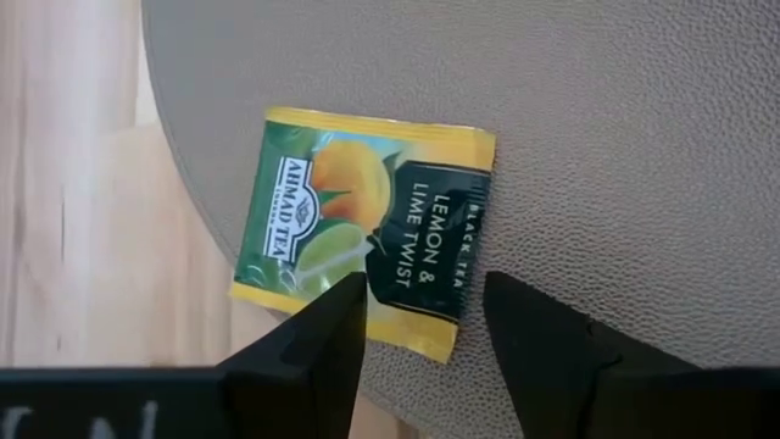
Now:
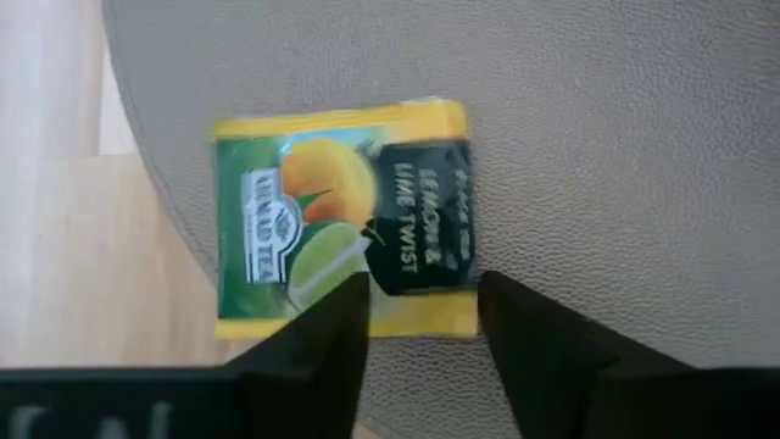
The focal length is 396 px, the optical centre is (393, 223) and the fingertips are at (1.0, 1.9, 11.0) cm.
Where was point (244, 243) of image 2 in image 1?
[268, 219]
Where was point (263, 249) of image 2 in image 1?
[281, 229]
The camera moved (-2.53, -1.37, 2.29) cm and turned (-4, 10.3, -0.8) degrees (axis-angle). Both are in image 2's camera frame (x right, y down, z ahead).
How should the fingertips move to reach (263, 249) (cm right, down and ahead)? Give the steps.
Same point in image 1: (281, 229)
Lens distortion: small
Without the rotation = (281, 229) rotated by (4, -10.3, 0.8) degrees = (199, 198)
Shift in x = 199 - 263 = -64 px
Pixels from centre = 199 - 393 = -194 px
Depth = (focal length × move right - pixels from centre × move ahead) / shift = (396 × (-2.53) - (-194) × 2.29) / (-64) = (-1001.88 - (-444.26)) / (-64) = -557.62 / (-64) = 8.7 cm
Right of the camera = (x - centre x) × depth / focal length = (263 - 393) × 8.7 / 396 = -2.9 cm
Down from the camera = (y - centre y) × depth / focal length = (249 - 223) × 8.7 / 396 = 0.6 cm
From the fingertips = (right, down, depth) - fingertips = (-2.9, 0.6, 8.7) - (1.0, 1.9, 11.0) = (-3.9, -1.3, -2.3) cm
If I closed now, would that point be between the fingertips? no
